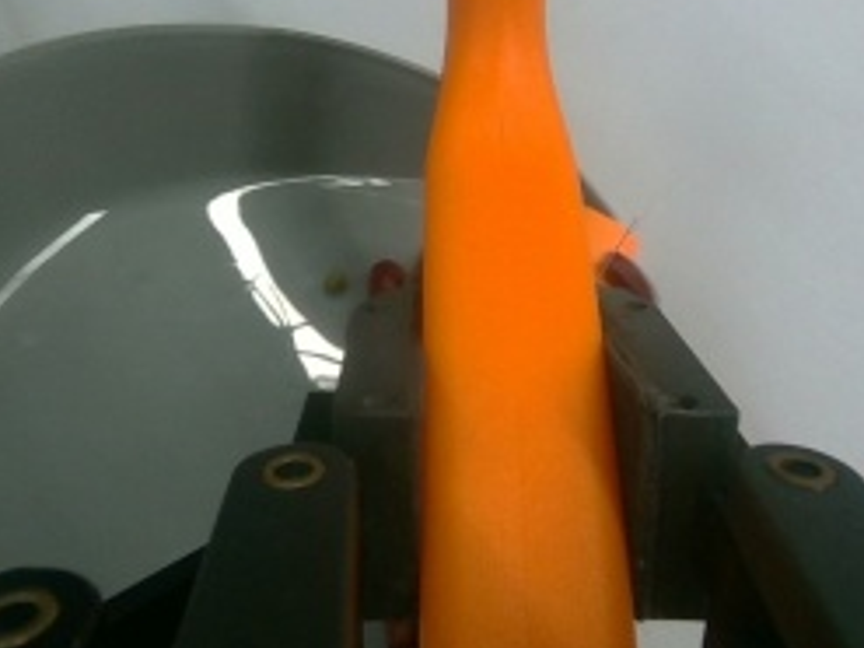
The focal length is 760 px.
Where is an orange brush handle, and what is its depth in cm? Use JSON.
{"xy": [529, 625], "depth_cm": 7.3}
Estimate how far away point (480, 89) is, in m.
0.122
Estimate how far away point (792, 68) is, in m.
0.224
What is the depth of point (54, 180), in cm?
19.1
